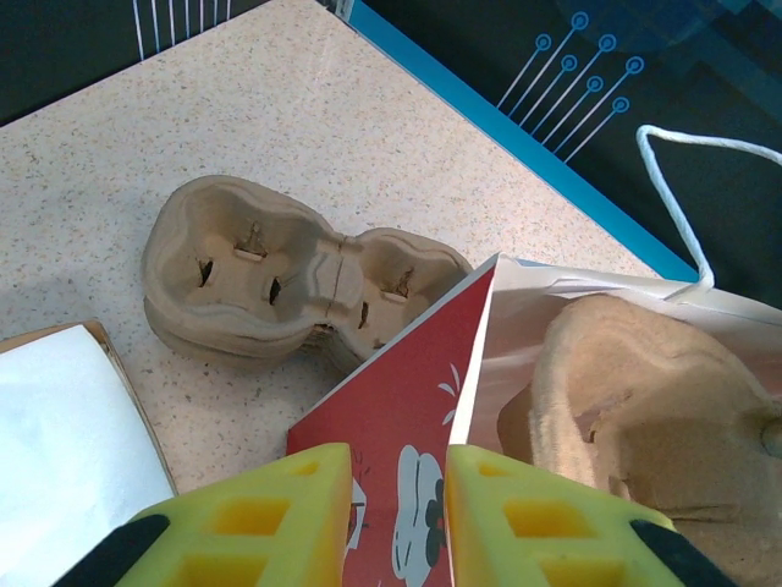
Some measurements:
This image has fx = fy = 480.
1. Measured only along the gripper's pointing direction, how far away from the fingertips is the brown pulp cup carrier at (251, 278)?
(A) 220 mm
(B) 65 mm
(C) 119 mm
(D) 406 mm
A
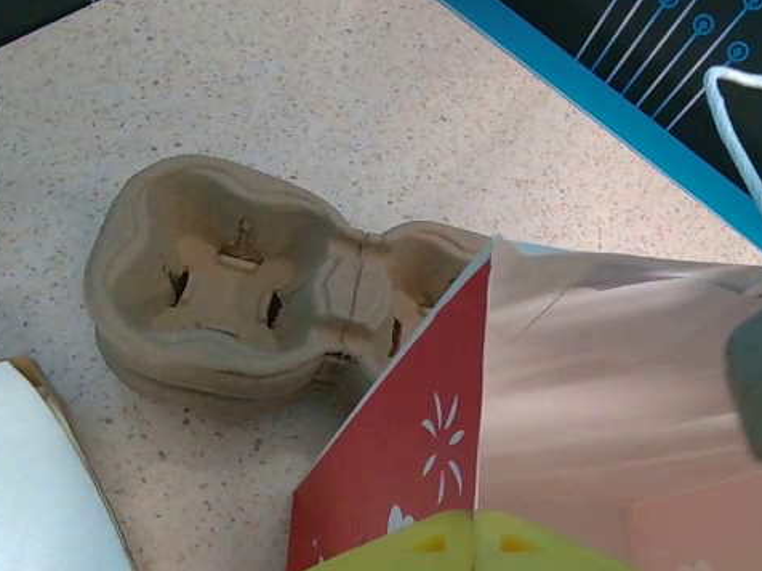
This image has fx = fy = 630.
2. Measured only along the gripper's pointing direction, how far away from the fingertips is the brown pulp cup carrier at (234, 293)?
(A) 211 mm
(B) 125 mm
A
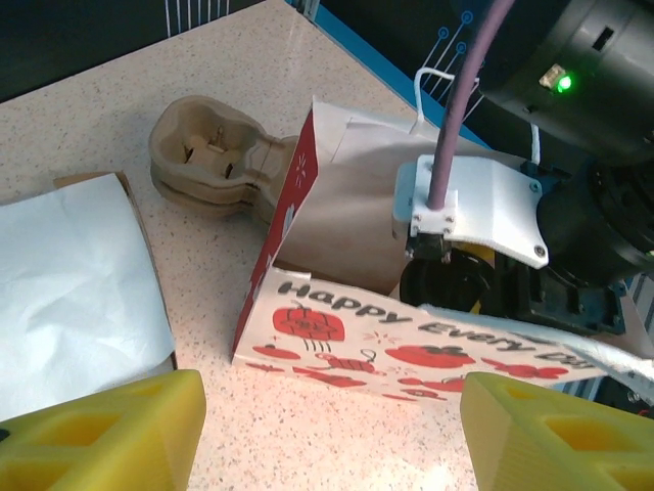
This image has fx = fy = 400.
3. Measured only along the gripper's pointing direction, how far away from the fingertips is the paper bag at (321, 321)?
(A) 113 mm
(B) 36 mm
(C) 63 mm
A
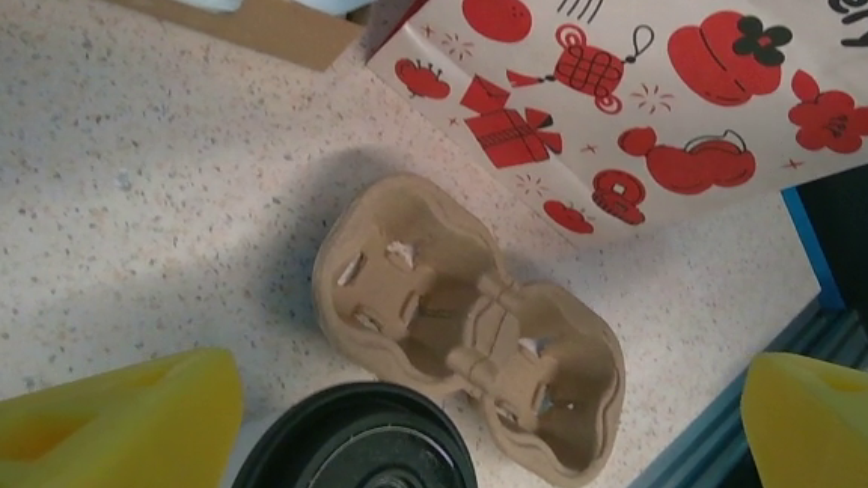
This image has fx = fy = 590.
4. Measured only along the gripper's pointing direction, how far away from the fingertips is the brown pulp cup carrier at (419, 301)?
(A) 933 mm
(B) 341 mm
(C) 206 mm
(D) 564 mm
C
